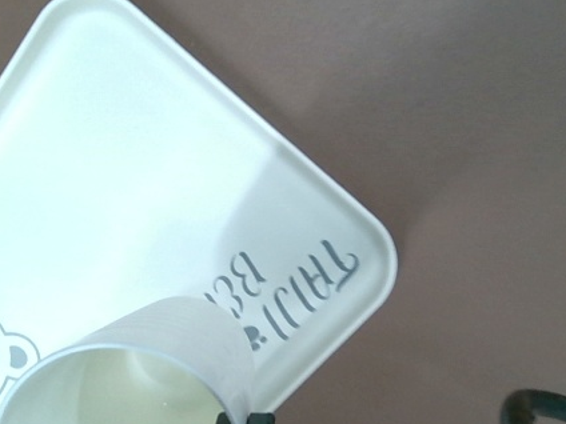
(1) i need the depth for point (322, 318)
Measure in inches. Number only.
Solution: 11.1
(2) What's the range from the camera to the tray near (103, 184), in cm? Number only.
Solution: 27.8
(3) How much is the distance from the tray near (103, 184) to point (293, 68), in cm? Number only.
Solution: 11.7
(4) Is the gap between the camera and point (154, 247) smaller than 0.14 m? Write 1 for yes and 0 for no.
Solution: 0
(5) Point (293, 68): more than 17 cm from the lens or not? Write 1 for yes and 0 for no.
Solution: 1
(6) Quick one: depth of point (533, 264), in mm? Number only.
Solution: 271
